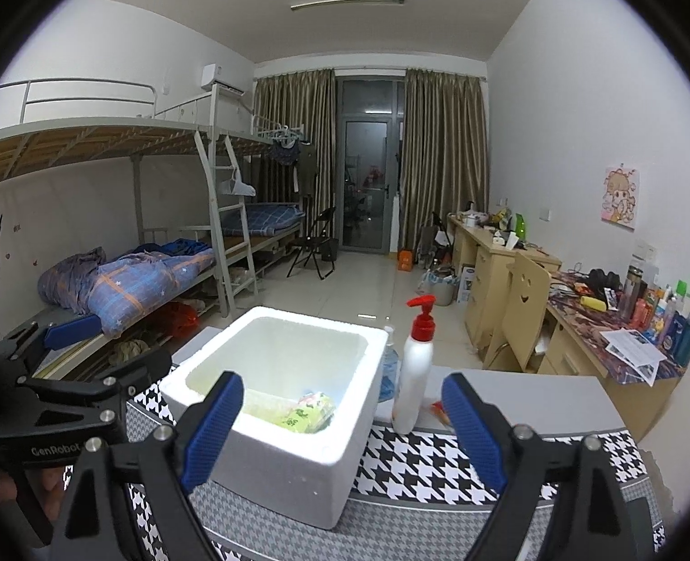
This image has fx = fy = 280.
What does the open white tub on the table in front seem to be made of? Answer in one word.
Styrofoam
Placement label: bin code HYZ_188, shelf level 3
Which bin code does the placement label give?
HYZ_188
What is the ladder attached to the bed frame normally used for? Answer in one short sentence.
It is used for climbing up to the top bunk.
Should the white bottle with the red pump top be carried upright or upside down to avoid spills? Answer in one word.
Upright
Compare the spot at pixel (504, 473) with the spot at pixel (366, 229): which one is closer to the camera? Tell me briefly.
The spot at pixel (504, 473) is closer.
